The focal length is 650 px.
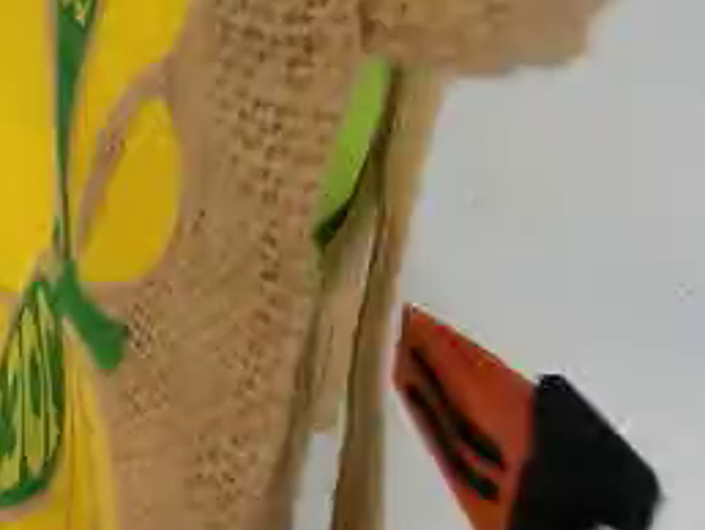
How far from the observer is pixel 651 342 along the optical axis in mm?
462

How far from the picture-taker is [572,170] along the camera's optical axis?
0.401 metres

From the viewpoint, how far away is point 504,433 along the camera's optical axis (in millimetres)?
148

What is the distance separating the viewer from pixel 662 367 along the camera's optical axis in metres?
0.472

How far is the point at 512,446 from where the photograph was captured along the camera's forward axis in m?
0.145

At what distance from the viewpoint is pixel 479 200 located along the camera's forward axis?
394 mm

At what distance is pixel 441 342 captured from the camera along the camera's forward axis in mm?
176

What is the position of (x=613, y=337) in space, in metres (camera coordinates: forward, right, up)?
(0.454, 0.150, -0.040)

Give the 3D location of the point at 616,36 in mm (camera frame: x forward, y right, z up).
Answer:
(376, 133, 121)

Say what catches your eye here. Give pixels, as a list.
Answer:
- burlap bag (236, 36)

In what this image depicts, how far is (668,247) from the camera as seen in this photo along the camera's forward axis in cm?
43.7
